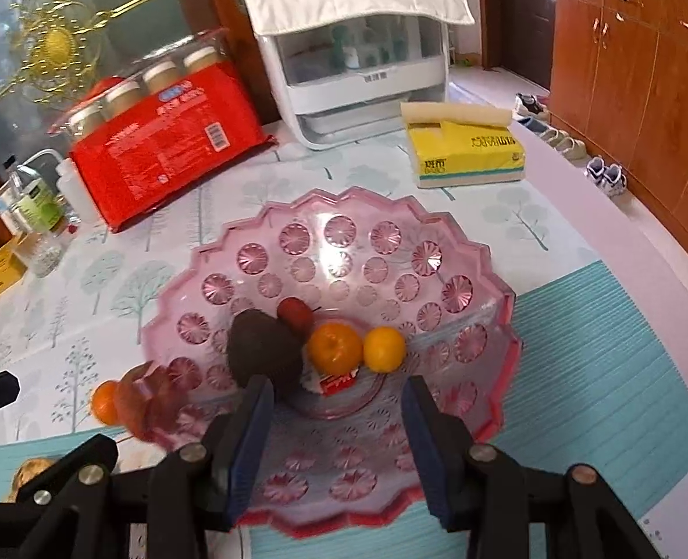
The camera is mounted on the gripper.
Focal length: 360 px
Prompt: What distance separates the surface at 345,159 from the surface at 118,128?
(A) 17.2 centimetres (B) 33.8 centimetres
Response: (B)

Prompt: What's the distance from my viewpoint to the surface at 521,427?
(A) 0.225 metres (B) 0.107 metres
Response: (A)

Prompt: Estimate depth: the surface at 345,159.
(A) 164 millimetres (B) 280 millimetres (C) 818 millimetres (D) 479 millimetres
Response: (D)

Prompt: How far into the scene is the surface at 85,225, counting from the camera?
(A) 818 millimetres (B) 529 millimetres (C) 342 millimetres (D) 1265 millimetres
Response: (B)

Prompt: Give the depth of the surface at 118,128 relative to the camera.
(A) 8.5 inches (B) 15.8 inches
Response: (B)

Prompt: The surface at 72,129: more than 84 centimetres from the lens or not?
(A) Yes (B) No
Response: (B)

